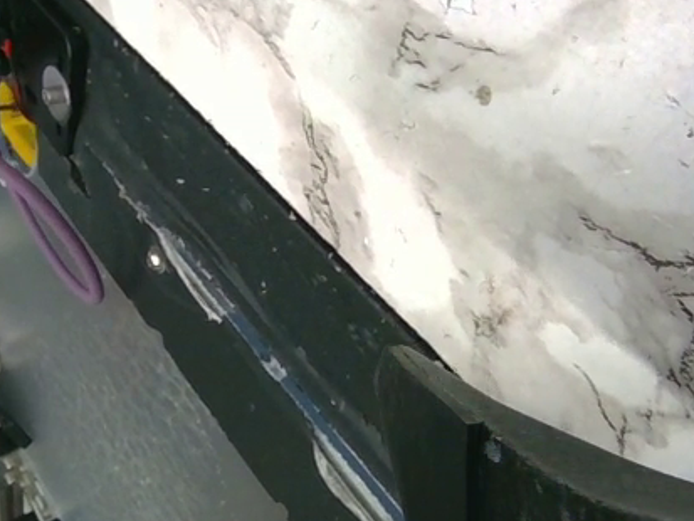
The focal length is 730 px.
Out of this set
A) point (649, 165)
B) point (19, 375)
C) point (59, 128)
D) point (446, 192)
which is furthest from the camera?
point (19, 375)

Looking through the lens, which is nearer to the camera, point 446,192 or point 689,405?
point 689,405

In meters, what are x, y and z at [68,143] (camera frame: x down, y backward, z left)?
(-0.059, -0.348, 0.139)

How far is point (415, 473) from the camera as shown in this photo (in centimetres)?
13.0

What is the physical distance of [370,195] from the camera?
0.211m

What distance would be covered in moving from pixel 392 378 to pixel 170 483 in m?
0.288

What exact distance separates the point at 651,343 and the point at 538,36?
0.068 metres

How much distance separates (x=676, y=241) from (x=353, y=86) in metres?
0.091

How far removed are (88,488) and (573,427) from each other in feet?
1.466

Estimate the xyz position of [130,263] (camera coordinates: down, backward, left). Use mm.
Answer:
(1, -342, 105)

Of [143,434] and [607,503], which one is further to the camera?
[143,434]

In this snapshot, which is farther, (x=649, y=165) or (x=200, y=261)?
(x=200, y=261)

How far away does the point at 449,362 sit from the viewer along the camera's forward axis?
20.8 cm

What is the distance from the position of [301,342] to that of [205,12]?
0.119 meters

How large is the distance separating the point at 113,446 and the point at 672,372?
1.240 ft

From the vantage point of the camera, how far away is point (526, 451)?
9.5cm

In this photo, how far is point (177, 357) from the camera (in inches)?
13.11

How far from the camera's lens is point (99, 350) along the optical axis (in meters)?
0.420

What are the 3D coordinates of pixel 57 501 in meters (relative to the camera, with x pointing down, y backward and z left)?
(0.220, -0.625, 0.262)

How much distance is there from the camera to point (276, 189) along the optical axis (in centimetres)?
24.7

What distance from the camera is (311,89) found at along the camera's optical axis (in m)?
0.217

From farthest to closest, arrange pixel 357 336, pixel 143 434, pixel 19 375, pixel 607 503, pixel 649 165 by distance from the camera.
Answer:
pixel 19 375, pixel 143 434, pixel 357 336, pixel 649 165, pixel 607 503

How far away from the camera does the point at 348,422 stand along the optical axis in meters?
0.253
